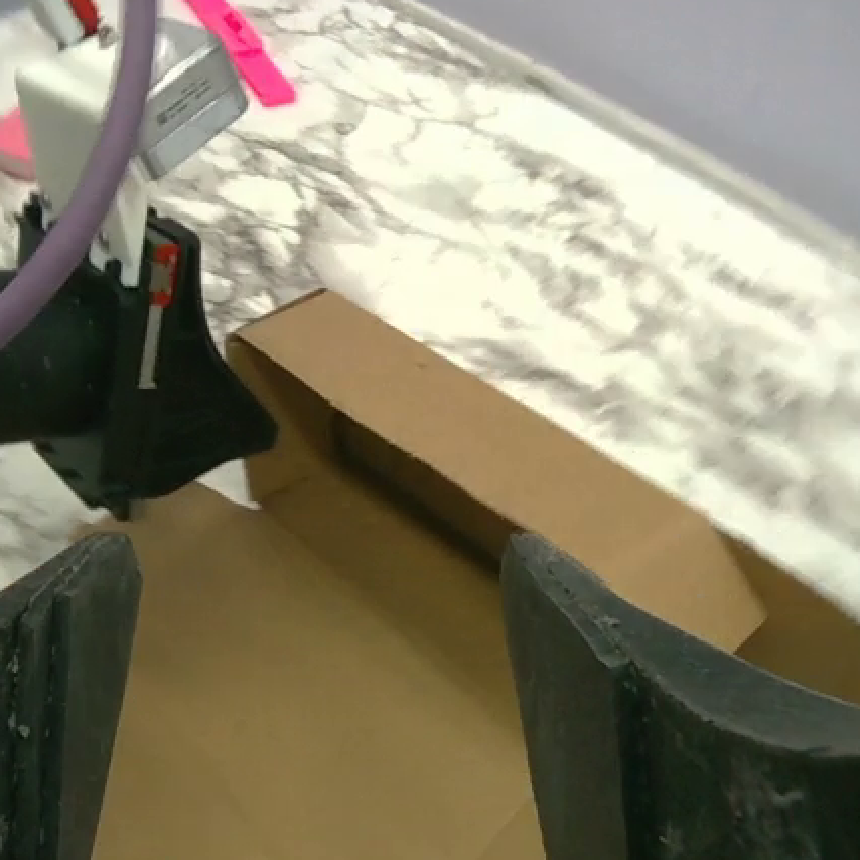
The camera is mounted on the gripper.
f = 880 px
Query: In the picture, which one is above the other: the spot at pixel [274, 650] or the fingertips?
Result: the fingertips
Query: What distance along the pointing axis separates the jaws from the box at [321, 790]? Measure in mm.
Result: approximately 32 mm
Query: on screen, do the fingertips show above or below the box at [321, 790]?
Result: above
